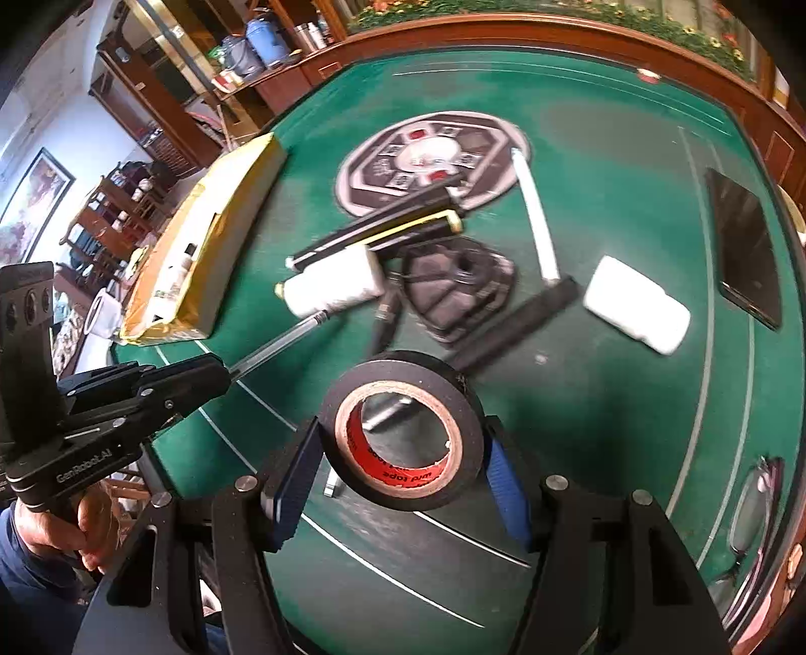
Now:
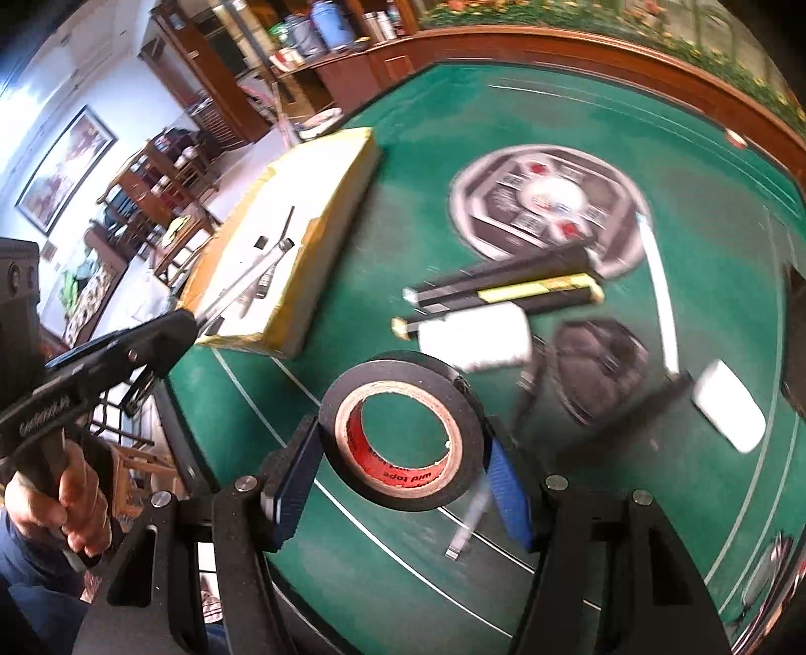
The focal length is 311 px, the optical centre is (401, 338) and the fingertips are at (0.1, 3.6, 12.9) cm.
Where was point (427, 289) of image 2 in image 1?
[303, 254]
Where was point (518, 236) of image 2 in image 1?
[388, 193]
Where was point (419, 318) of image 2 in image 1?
[290, 278]
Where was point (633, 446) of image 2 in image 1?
[510, 361]
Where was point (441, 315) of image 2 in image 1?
[302, 270]
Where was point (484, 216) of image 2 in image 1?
[362, 185]
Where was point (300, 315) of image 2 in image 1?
[212, 298]
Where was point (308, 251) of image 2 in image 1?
[211, 241]
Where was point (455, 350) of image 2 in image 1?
[310, 296]
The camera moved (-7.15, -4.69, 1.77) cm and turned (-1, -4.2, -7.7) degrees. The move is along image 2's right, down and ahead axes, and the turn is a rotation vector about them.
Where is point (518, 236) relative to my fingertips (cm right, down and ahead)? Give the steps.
Same point in image 1: (388, 193)
Lens distortion: too large to triangulate
Estimated depth: about 23.1 cm
Right of the camera: about 9.5 cm
Down from the camera: about -8.4 cm
From the fingertips = (right, down, depth) - fingertips = (9.5, -8.4, 23.1) - (0.1, 3.6, 12.9) = (9.4, -12.0, 10.2) cm
Is that point where the fingertips would close? no
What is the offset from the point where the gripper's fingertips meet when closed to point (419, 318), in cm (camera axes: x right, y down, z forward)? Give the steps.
Same point in image 1: (290, 278)
Lens distortion: small
Corrected for the turn = (290, 278) rotated by (1, 4.2, 7.7) degrees = (324, 261)
Shift in x = 324 - 419 = -95 px
Pixels from centre = 324 - 401 = -77 px
Depth = (focal length * move right - pixels from centre * move ahead) / shift = (311 * (-7.15) - (-77) * 1.77) / (-95) = (-2223.65 - (-136.29)) / (-95) = -2087.36 / (-95) = 22.0 cm
Right of the camera = (x - centre x) * depth / focal length = (419 - 401) * 22.0 / 311 = 1.3 cm
Down from the camera = (y - centre y) * depth / focal length = (318 - 338) * 22.0 / 311 = -1.4 cm
From the fingertips = (right, down, depth) - fingertips = (1.3, -1.4, 22.0) - (0.1, 3.6, 12.9) = (1.2, -5.0, 9.1) cm
Is that point where the fingertips would close? no
